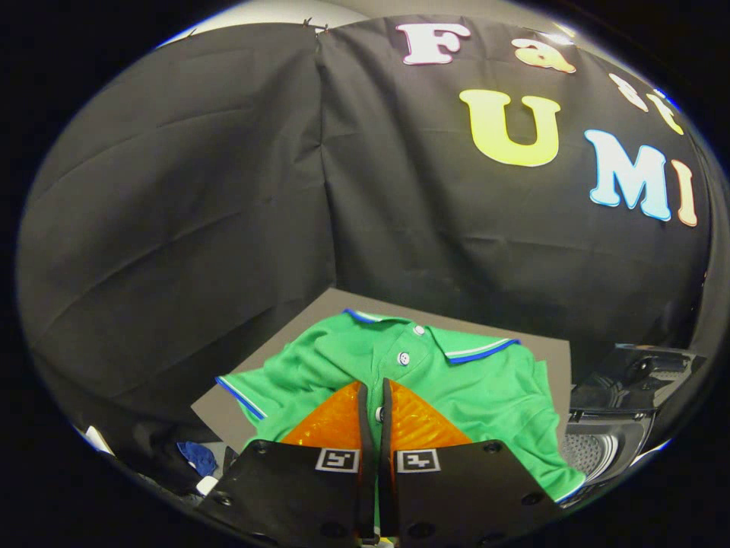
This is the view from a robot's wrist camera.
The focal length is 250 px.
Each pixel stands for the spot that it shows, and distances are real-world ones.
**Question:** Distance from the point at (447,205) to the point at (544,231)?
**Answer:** ~0.33 m

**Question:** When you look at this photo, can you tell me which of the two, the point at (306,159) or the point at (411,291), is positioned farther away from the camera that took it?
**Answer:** the point at (411,291)

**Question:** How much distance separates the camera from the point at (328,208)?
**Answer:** ~0.84 m

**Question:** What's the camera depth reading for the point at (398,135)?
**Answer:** ~0.67 m

